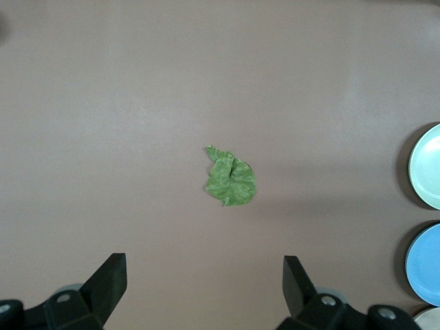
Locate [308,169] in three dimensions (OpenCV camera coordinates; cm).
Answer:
(19.2, 0.5, 58.8)

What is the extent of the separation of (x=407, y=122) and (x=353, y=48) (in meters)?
0.200

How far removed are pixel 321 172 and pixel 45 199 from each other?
623mm

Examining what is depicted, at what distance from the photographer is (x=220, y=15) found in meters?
0.561

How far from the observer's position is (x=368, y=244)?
602 mm

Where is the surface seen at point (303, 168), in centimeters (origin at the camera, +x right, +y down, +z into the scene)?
(17.9, 0.2, 58.8)

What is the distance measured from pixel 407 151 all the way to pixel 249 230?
1.278 feet

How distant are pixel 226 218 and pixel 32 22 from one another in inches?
23.40

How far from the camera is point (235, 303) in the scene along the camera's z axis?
0.615m

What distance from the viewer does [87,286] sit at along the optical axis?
0.116 meters

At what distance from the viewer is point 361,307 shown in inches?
24.20

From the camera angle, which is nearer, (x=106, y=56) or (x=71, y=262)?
(x=106, y=56)

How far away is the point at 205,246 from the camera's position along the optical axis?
0.604m

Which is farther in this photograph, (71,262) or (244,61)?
(71,262)

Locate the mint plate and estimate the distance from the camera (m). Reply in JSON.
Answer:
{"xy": [427, 166], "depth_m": 0.579}

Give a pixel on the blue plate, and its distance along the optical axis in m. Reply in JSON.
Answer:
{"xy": [424, 264], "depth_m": 0.597}

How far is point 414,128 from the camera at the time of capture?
1.898ft

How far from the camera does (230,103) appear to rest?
0.577 metres
